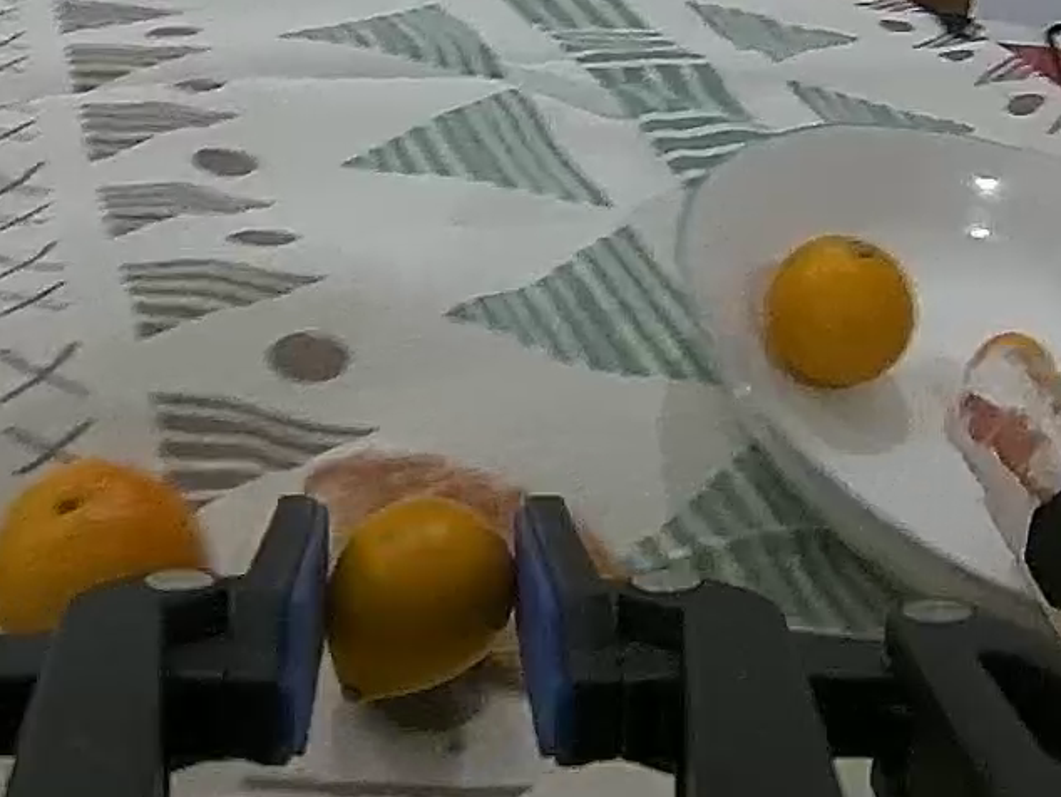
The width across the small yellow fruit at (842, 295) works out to 3.8 centimeters.
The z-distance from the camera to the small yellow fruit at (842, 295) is 29.0 centimeters.
